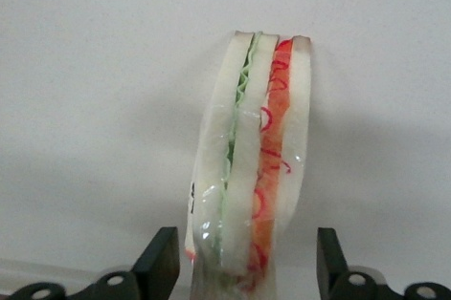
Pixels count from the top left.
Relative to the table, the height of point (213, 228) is 92 millimeters.
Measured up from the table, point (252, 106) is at 70 millimeters.
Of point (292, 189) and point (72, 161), point (72, 161) is lower.
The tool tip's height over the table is 82 millimeters.
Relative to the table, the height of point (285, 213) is 88 millimeters.
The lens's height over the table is 229 millimeters.
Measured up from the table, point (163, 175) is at 0 millimeters.
